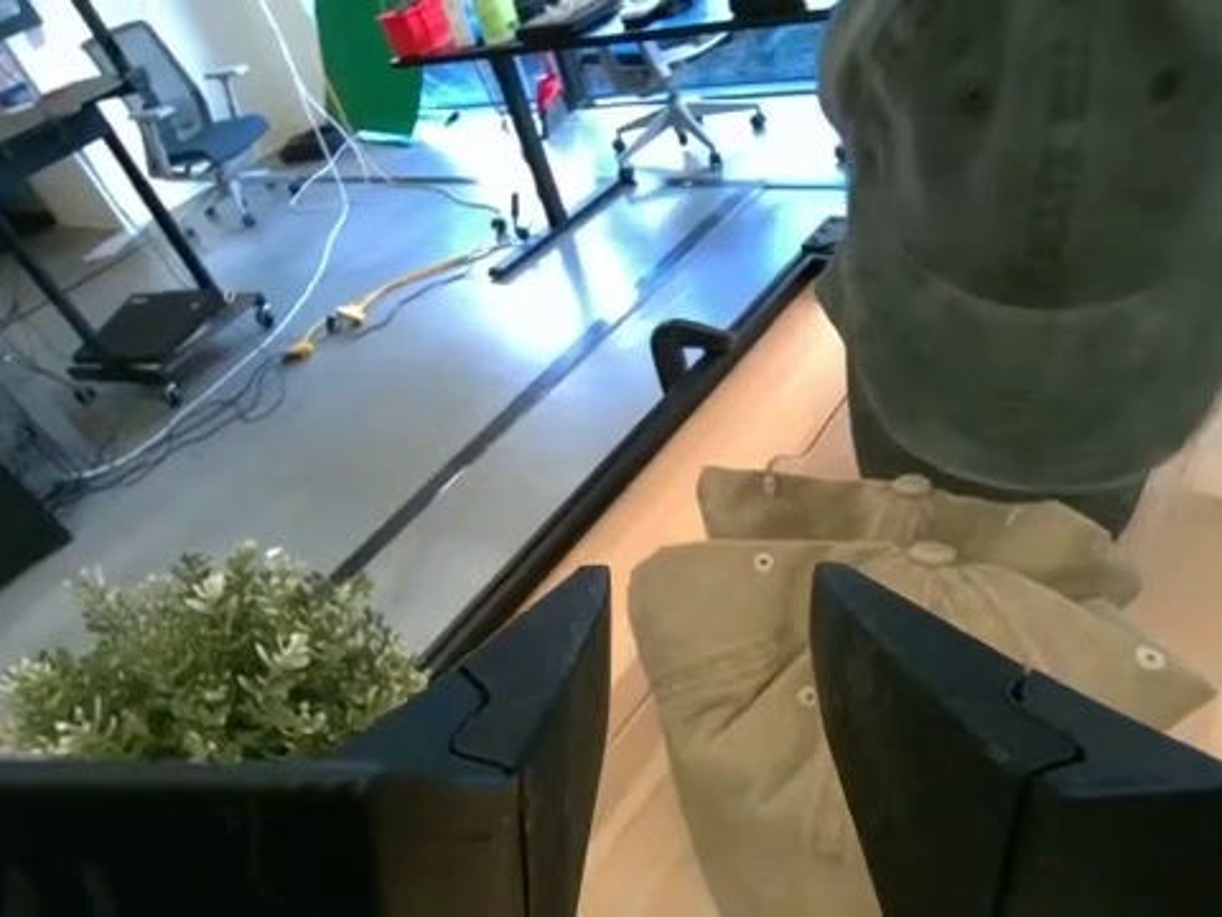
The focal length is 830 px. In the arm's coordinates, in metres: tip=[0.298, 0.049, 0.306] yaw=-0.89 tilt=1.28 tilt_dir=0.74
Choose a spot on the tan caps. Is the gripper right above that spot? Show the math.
Tan caps: at (1004, 622)
Going straight down, the gripper lands: below the picture
Gap right in the picture ≈ 0.091 m
Gap up in the picture ≈ 0.115 m
Picture right, in the arm's axes = (cos(yaw), sin(yaw)) = (cos(-0.89), sin(-0.89)) = (0.629, -0.777)
Picture up, in the arm's axes = (-sin(yaw), cos(yaw)) = (0.777, 0.629)
Move = gap right · picture right + gap up · picture up = 0.091 · (0.629, -0.777) + 0.115 · (0.777, 0.629) = (0.147, 0.002) m
Target = tip + move = (0.298, 0.049) + (0.147, 0.002) = (0.445, 0.051) m
Distance to move = √(0.147² + 0.002²) = 0.147 m
Lined up (within 0.02 m)? 0.147 ≥ 0.02, so no
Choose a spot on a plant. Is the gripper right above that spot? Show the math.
Plant: at (215, 648)
Going straight down, the gripper lands: below the picture
Gap right in the picture ≈ -0.205 m
Gap up in the picture ≈ 0.143 m
Picture right, in the arm's axes = (cos(yaw), sin(yaw)) = (cos(-0.89), sin(-0.89)) = (0.629, -0.777)
Picture up, in the arm's axes = (-sin(yaw), cos(yaw)) = (0.777, 0.629)
Move = gap right · picture right + gap up · picture up = -0.205 · (0.629, -0.777) + 0.143 · (0.777, 0.629) = (-0.018, 0.249) m
Target = tip + move = (0.298, 0.049) + (-0.018, 0.249) = (0.280, 0.298) m
Distance to move = √((-0.018)² + 0.249²) = 0.250 m
Lined up (within 0.02 m)? 0.250 ≥ 0.02, so no
